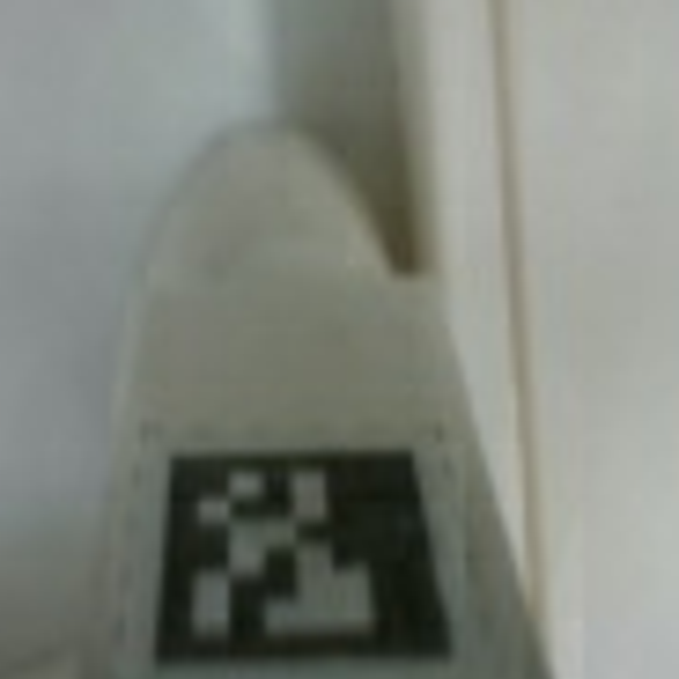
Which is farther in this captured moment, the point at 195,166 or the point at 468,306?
the point at 195,166

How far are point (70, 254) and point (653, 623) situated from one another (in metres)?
0.07

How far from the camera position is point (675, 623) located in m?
0.14

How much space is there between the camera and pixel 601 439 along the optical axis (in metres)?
0.13

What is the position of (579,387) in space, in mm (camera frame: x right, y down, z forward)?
(26, 3, 128)

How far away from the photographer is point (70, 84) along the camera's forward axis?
14.2cm

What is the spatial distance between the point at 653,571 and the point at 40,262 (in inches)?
3.02

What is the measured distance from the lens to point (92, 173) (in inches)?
5.69

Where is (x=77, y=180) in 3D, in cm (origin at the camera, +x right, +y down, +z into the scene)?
(-3.3, -1.1, 14.4)

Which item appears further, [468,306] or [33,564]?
[33,564]

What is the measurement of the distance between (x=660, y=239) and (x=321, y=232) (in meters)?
0.04

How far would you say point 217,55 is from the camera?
143mm

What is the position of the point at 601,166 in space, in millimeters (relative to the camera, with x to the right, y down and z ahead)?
(27, -10, 123)

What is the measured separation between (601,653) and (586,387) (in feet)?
0.06

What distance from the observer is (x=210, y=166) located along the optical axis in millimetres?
142

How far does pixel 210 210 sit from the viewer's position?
135 millimetres

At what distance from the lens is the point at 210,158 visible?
0.470 ft

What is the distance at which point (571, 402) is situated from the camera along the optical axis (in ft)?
0.42

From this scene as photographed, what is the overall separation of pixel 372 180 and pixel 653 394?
0.04m
